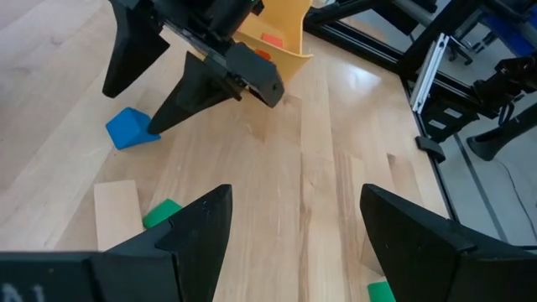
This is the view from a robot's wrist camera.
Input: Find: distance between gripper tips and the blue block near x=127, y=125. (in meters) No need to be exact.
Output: 0.19 m.
